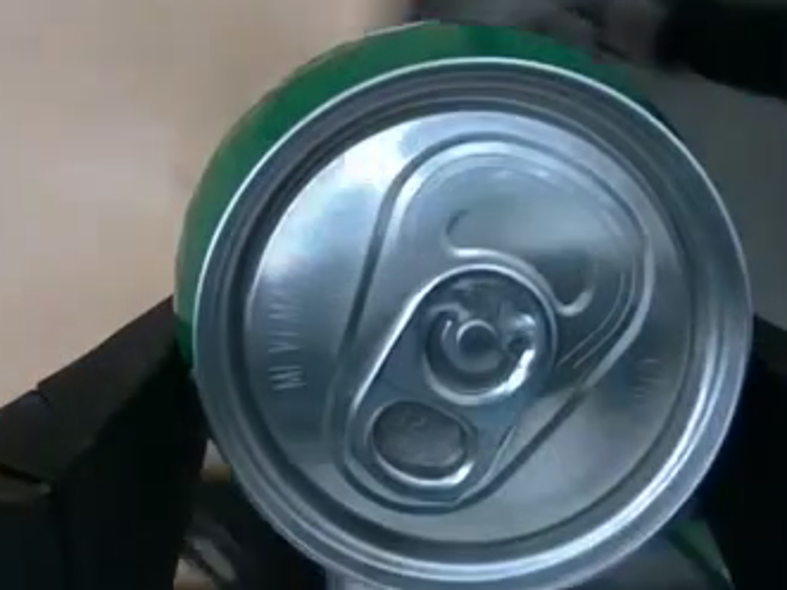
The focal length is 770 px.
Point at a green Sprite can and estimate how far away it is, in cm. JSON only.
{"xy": [462, 291], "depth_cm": 7.7}
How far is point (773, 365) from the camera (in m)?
0.078
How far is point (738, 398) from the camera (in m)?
0.077
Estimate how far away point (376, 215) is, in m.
0.076
